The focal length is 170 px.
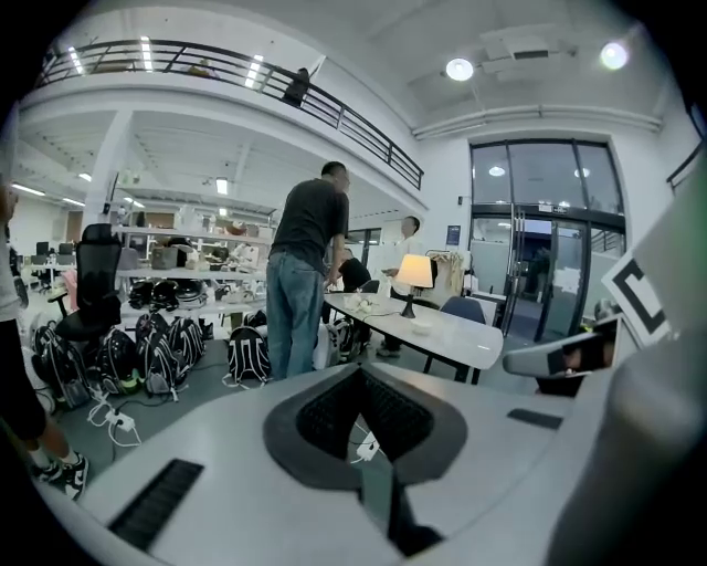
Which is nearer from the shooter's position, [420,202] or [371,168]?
[371,168]

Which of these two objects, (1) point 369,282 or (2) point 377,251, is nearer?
(1) point 369,282

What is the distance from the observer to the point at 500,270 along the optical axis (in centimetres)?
283.8

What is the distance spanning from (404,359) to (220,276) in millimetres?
2297

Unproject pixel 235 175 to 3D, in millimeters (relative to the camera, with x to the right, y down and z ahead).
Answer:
(-2289, -2003, 2424)

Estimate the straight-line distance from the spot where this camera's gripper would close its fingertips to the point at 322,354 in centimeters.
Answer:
144.8

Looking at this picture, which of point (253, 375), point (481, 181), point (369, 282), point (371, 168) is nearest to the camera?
point (253, 375)

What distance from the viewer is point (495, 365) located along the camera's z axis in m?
1.617

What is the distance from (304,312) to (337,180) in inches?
37.54

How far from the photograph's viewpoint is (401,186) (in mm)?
2998

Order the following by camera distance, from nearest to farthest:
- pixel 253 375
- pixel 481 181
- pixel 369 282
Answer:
pixel 253 375 → pixel 369 282 → pixel 481 181

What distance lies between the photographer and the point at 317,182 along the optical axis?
98.6 cm

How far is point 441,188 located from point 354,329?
394.5cm

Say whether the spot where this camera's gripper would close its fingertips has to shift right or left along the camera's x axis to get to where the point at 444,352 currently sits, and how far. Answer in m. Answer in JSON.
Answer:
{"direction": "right", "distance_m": 0.310}

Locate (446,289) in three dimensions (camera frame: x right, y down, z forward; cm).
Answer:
(193.7, 16.3, 339.6)

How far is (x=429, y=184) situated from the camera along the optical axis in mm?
3762

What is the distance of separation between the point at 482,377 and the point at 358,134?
4012 mm

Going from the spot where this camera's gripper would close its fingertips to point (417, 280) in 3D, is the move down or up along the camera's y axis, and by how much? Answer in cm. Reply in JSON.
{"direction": "up", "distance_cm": 6.1}

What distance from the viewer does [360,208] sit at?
458.8cm

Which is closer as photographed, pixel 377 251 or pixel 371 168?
pixel 371 168

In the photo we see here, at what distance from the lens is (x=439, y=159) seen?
351.4 cm

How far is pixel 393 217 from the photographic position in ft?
14.912

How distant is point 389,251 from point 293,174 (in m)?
2.812

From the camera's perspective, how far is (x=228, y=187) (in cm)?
271.0

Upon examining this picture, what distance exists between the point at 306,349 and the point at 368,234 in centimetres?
492.6

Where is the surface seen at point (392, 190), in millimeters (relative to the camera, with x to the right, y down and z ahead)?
(668, -1742, 2942)

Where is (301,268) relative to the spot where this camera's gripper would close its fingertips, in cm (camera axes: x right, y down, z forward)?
(-32.7, -13.0, 80.2)
